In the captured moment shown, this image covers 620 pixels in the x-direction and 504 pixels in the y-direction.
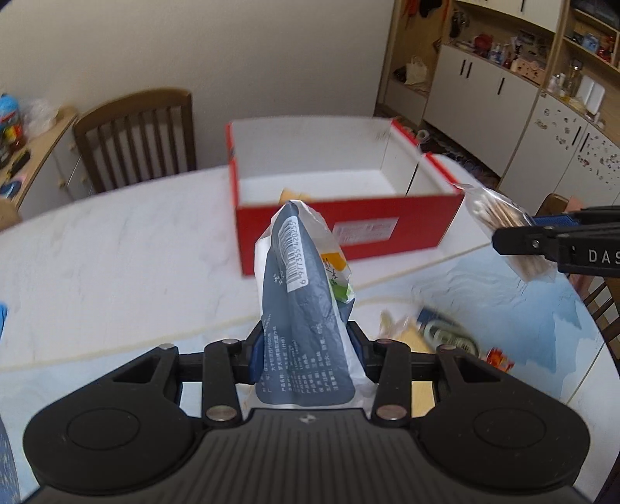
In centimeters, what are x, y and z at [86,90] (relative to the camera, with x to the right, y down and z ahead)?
(-79.3, -60.4, 68.2)

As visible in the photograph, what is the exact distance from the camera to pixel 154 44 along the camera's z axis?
0.69 meters

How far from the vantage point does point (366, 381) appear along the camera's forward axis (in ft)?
0.31

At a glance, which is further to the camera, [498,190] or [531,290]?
[498,190]

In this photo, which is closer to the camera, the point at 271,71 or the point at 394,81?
the point at 271,71

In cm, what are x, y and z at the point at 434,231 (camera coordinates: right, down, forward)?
(17.7, -3.7, 37.1)

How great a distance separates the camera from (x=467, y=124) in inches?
76.54

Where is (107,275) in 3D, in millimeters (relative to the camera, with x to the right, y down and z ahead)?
(-269, 24, 325)

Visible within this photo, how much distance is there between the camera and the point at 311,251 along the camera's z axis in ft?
0.35

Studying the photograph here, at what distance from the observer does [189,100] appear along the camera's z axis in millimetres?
828

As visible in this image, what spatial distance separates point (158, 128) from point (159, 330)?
3.000ft

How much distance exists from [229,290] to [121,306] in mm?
143

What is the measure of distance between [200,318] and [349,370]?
0.820 feet

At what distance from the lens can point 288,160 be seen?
46.9cm

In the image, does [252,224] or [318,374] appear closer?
[318,374]

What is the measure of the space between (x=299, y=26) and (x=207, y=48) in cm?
35.8

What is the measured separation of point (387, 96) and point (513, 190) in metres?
1.75

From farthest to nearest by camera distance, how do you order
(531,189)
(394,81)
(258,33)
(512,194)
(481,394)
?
(394,81)
(512,194)
(531,189)
(258,33)
(481,394)

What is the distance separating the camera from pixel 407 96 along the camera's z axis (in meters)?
2.47

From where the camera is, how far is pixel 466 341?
0.29 metres

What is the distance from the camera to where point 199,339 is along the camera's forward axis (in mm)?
289

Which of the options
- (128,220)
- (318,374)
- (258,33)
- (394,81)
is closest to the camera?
(318,374)

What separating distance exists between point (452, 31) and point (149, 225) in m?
2.80
